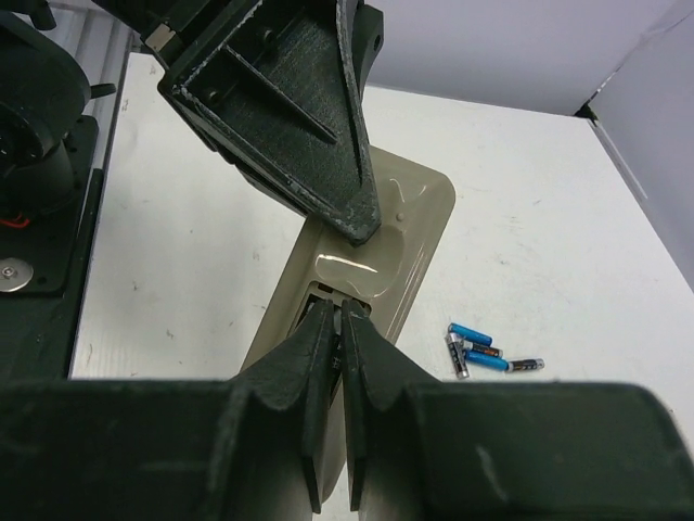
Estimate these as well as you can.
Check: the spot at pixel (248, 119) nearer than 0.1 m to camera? No
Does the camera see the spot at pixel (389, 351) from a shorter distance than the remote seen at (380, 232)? Yes
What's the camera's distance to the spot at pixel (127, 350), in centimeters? Around 32.7 cm.
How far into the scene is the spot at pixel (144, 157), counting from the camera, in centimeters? It's roughly 42.7 cm from the lens.
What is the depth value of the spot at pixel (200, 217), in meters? It's roughly 0.407 m from the lens.
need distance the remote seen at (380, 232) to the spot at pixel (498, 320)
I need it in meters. Close to 0.333 m.
